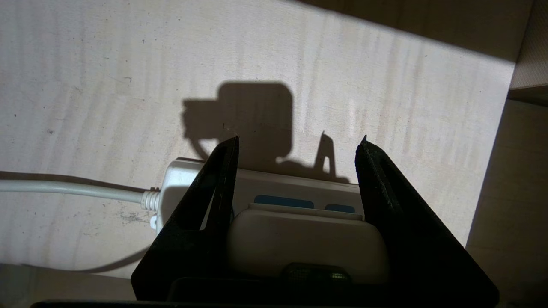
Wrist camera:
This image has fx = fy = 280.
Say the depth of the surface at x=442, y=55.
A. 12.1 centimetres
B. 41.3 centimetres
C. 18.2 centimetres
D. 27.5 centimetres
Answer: C. 18.2 centimetres
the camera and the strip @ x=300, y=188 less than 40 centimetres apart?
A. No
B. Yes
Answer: B. Yes
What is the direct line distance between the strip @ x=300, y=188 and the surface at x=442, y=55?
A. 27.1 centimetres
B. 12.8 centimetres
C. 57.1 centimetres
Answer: B. 12.8 centimetres
